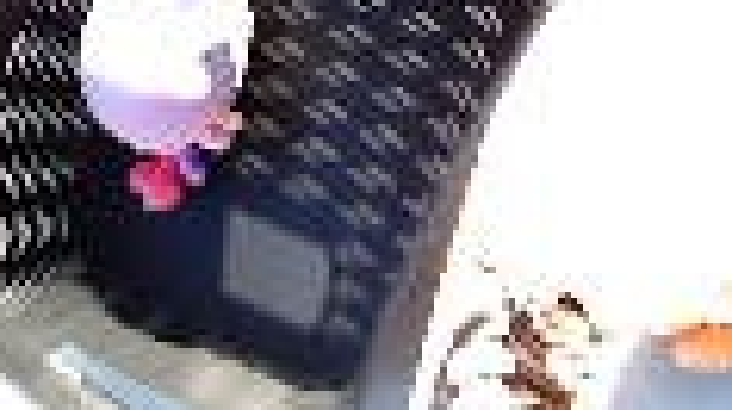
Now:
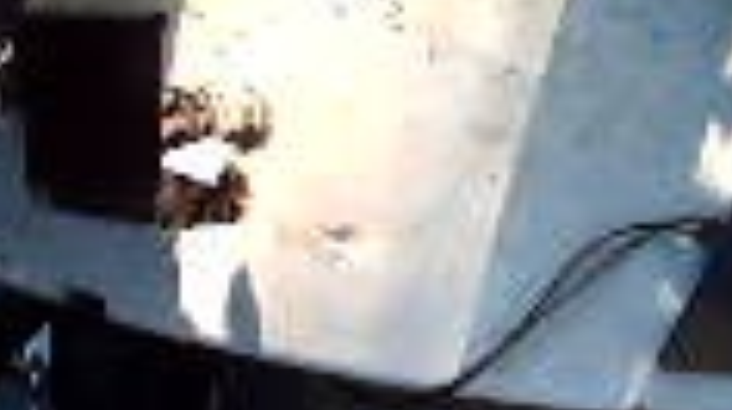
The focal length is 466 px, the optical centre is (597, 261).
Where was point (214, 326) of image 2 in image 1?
out of view
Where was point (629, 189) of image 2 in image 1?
out of view
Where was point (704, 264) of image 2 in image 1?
out of view
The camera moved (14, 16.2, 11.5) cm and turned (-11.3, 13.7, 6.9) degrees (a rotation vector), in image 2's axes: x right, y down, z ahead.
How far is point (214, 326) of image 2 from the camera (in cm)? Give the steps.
In image 1: out of view, so can't triangulate
Estimated depth ~ 30.5 cm
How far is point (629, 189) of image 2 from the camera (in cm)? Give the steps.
In image 1: out of view, so can't triangulate
Estimated depth ~ 44.7 cm
